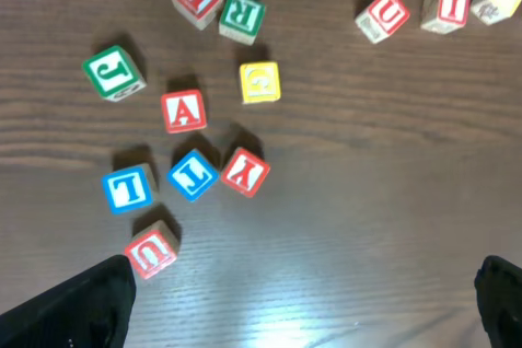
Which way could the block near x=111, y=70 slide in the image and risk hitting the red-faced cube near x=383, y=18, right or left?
right
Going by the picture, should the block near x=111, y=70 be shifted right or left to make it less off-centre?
right
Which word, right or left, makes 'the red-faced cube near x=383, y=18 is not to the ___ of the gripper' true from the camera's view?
left
